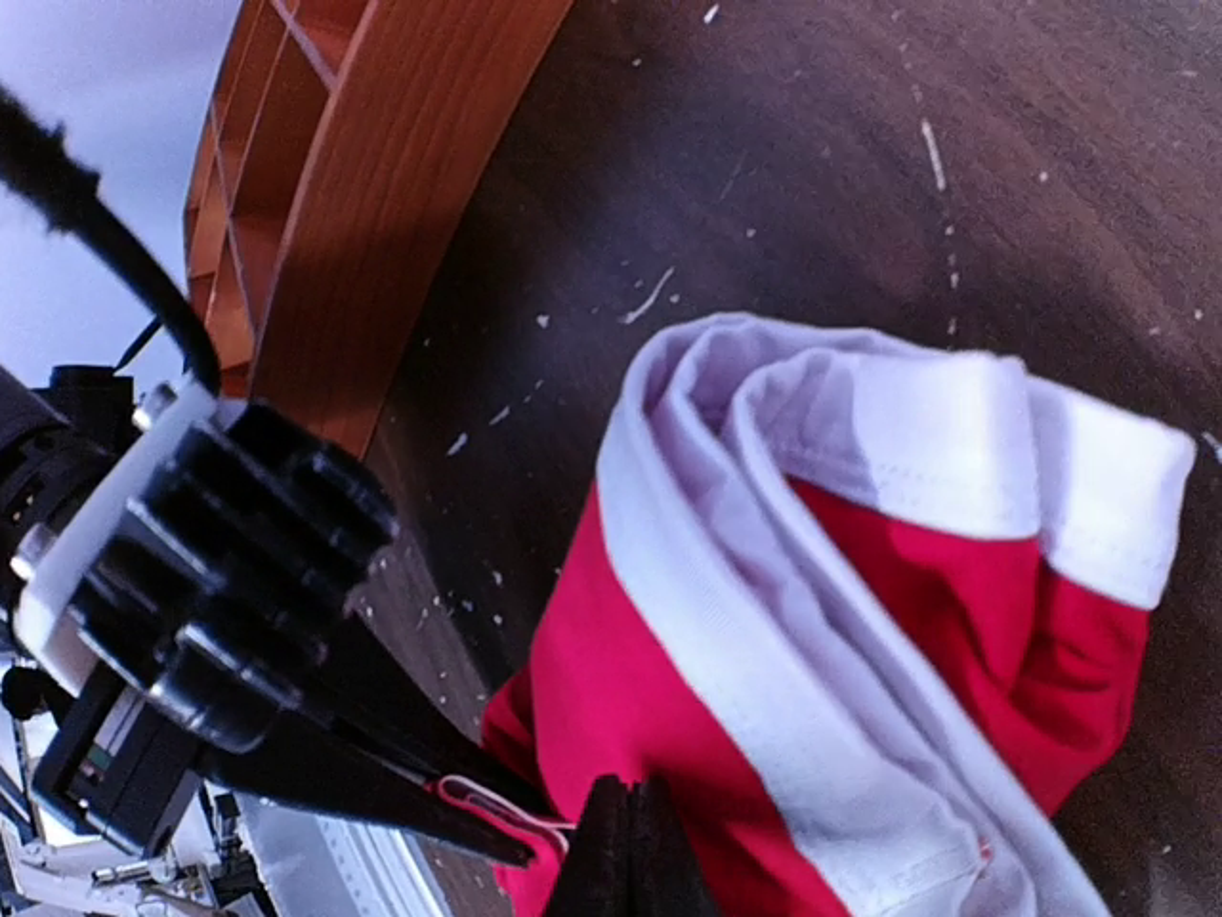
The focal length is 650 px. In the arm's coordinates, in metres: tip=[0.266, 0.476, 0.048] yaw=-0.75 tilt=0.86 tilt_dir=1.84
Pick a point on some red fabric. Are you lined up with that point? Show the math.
Red fabric: at (1037, 654)
Going straight down, the gripper lands at: (751, 737)
Gap right in the image ~ 0.054 m
Gap up in the image ~ 0.030 m
Image right, in the arm's axes = (cos(yaw), sin(yaw)) = (cos(-0.75), sin(-0.75)) = (0.732, -0.682)
Image up, in the arm's axes = (-sin(yaw), cos(yaw)) = (0.682, 0.732)
Move = gap right * image right + gap up * image up = 0.054 * (0.732, -0.682) + 0.030 * (0.682, 0.732) = (0.060, -0.015) m
Target = tip + move = (0.266, 0.476) + (0.060, -0.015) = (0.326, 0.461) m
Length of the move = sqrt(0.060**2 + (-0.015)**2) = 0.062 m
Lined up (within 0.02 m)? 0.062 >= 0.02, so no
